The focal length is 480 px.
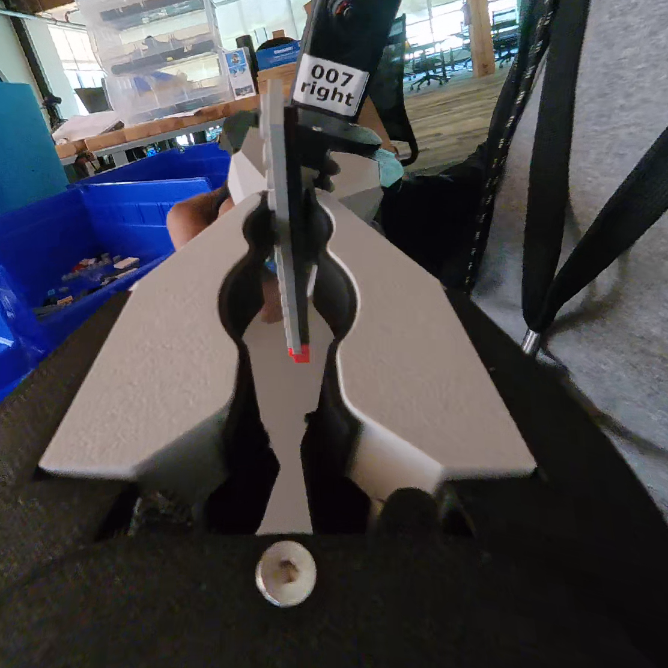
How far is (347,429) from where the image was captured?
7.5cm

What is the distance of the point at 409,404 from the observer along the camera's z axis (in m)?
0.077

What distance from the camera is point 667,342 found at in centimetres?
15.5

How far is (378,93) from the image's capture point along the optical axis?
1985 mm

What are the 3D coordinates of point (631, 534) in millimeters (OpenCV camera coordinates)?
(34, 22, 67)

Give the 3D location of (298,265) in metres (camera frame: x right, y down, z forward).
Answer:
(-0.011, -0.021, 0.133)

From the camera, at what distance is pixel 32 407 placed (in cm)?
7.1

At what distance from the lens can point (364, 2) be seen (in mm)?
217

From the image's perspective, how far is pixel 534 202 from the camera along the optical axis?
206 millimetres

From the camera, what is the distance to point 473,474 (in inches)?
2.77

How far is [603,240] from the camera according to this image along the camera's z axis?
0.546 ft

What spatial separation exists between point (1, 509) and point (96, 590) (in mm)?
19

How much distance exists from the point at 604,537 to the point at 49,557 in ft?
0.211

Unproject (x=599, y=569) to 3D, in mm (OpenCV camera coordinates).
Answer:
(29, 25, 63)

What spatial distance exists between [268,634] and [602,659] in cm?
3.1
